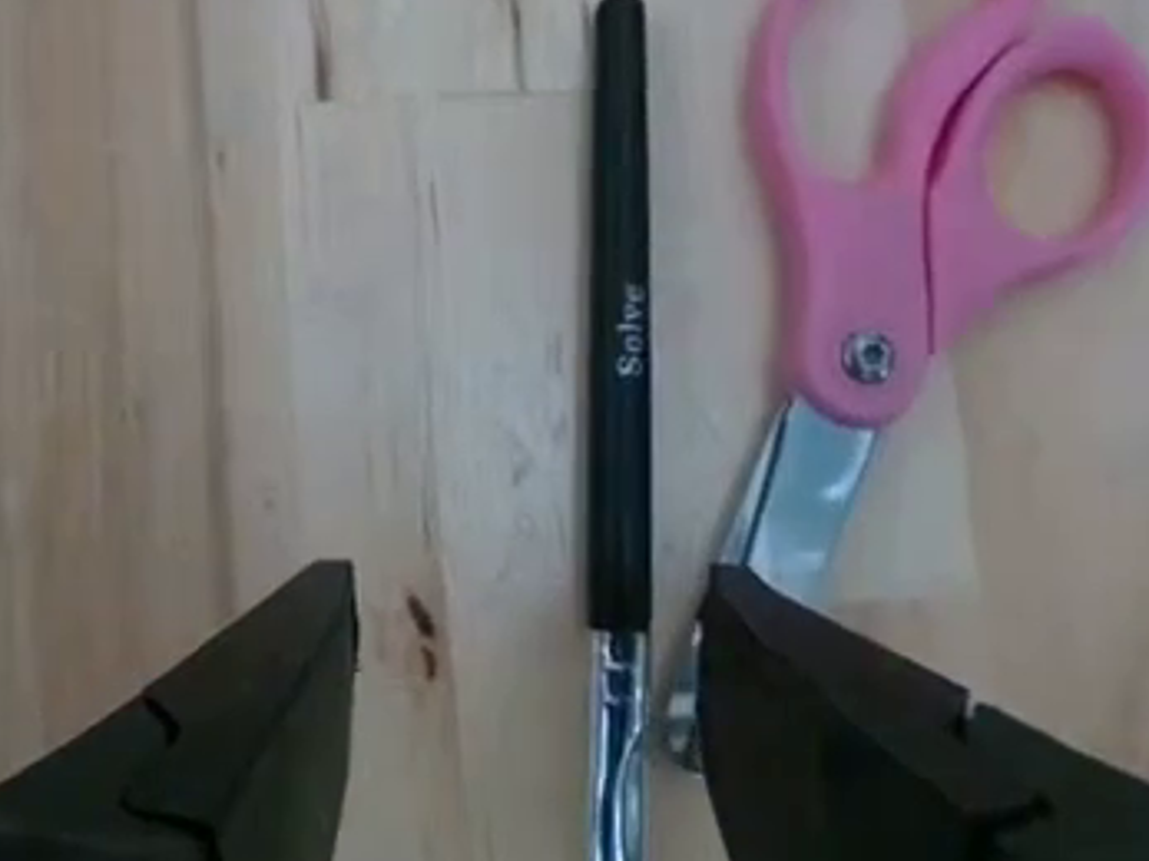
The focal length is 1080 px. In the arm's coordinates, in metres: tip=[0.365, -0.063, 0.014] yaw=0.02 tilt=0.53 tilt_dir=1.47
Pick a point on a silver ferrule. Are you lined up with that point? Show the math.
Silver ferrule: pixel (620, 650)
Going straight down, the gripper lands at: (488, 605)
Gap right in the picture ≈ 0.016 m
Gap up in the picture ≈ -0.005 m
Picture right, in the arm's axes = (cos(yaw), sin(yaw)) = (cos(0.02), sin(0.02)) = (1.000, 0.020)
Picture up, in the arm's axes = (-sin(yaw), cos(yaw)) = (-0.020, 1.000)
Move = gap right · picture right + gap up · picture up = 0.016 · (1.000, 0.020) + (-0.005) · (-0.020, 1.000) = (0.016, -0.005) m
Goal = tip + move = (0.365, -0.063) + (0.016, -0.005) = (0.381, -0.068) m
Distance to move = √(0.016² + (-0.005)²) = 0.017 m
Lined up (within 0.02 m)? 0.017 < 0.02, so yes
